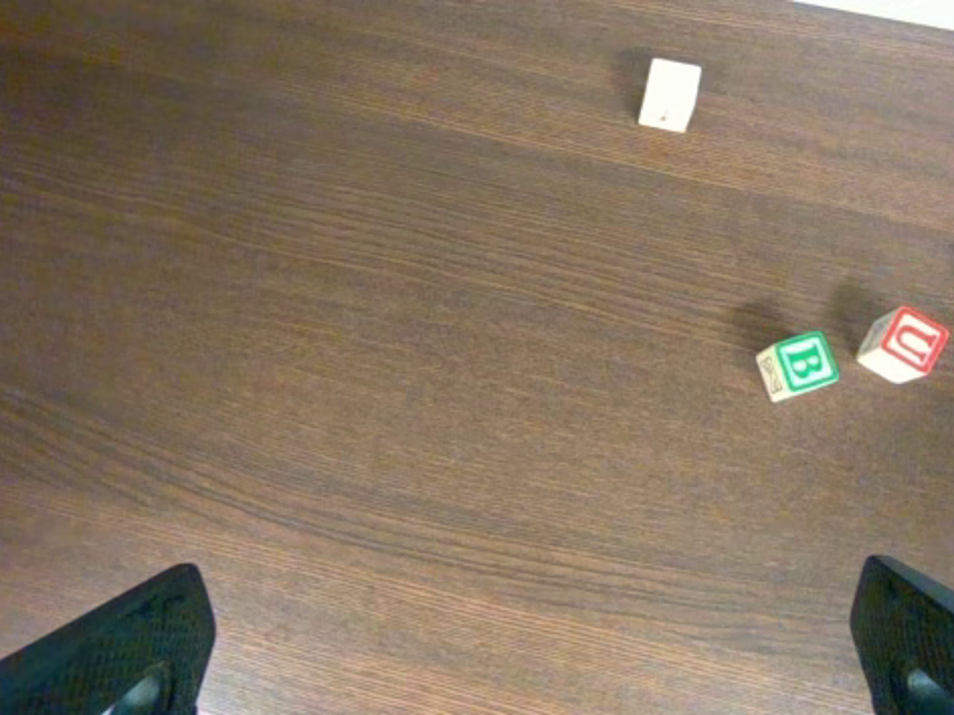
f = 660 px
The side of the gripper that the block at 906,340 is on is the right.
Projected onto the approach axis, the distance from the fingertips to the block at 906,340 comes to 27 centimetres.
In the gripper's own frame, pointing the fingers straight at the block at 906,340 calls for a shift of 21 centimetres right and 8 centimetres down.
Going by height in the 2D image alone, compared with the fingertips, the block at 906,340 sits higher.
